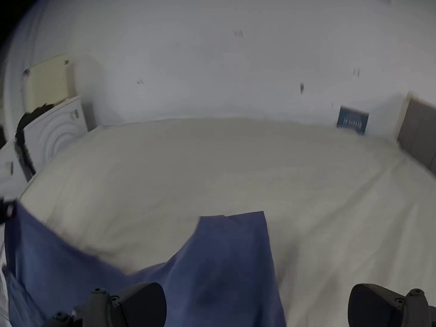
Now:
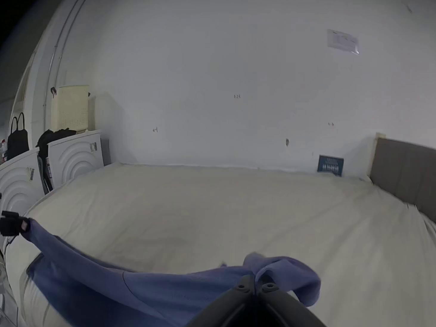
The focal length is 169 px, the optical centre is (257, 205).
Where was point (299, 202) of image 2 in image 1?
[325, 171]
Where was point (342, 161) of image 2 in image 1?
[367, 117]
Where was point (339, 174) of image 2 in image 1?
[362, 132]
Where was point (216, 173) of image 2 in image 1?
[210, 126]
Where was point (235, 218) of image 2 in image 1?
[229, 199]
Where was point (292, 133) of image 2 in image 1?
[308, 78]
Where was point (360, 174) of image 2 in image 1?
[386, 134]
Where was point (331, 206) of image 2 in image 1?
[367, 179]
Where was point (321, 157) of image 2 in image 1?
[342, 109]
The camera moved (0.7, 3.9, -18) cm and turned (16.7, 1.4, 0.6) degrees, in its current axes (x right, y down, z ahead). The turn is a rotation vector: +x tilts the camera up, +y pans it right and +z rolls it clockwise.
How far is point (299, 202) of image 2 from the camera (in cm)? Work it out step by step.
In image 1: (325, 171)
Lens distortion: too large to triangulate
Depth by eye ~ 56.4 cm
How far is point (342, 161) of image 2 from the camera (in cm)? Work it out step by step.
In image 1: (367, 117)
Lens distortion: too large to triangulate
Depth by eye ~ 102.9 cm
